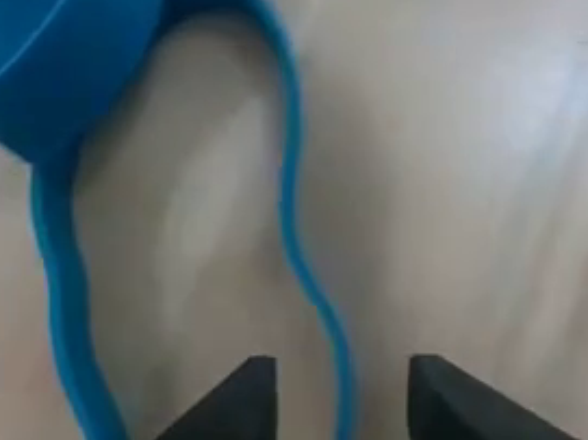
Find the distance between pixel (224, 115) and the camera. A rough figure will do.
13 centimetres
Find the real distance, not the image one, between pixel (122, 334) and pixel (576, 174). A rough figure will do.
9 centimetres
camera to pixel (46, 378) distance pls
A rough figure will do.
13 centimetres
